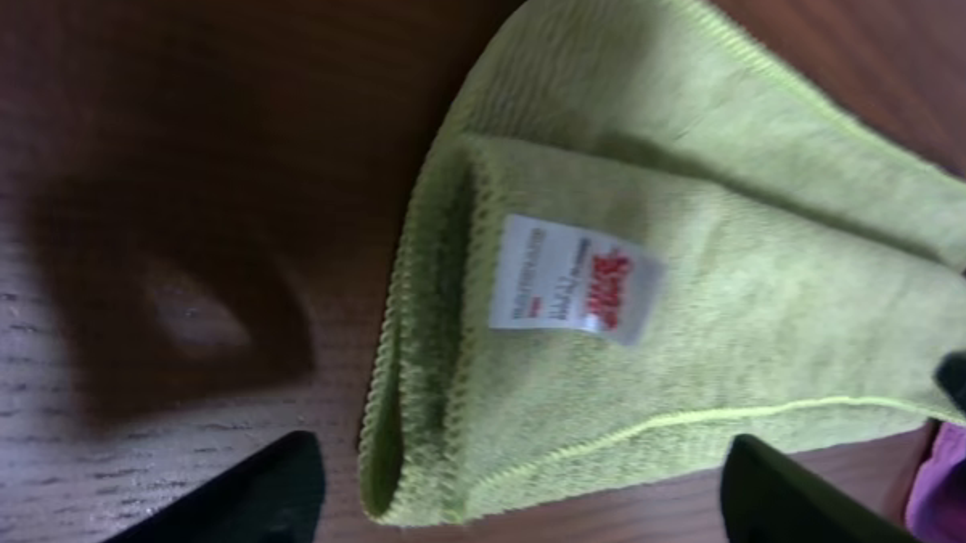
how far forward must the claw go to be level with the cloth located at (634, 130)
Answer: ~6.6 cm
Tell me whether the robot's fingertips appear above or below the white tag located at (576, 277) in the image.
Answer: below
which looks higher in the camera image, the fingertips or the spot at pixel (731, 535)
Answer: the fingertips
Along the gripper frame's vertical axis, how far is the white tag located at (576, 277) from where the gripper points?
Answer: 2.4 cm up
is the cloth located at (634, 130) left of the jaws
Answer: no
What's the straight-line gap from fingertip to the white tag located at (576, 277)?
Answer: ~3.8 cm
